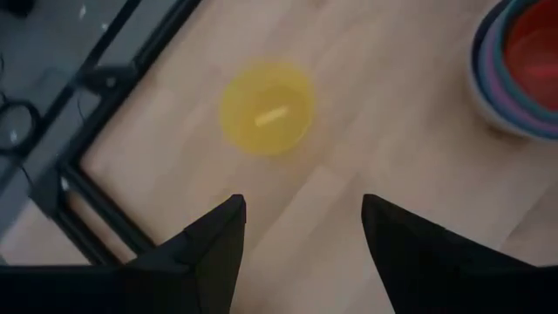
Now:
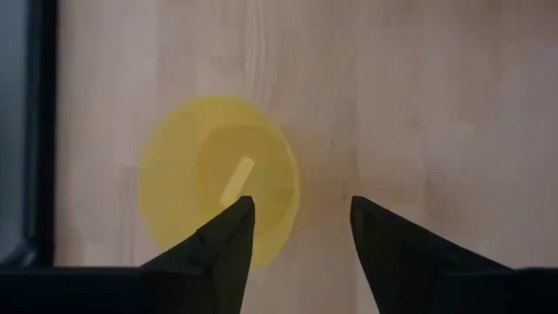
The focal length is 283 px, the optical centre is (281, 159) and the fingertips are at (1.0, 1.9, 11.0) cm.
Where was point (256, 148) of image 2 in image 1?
[292, 104]
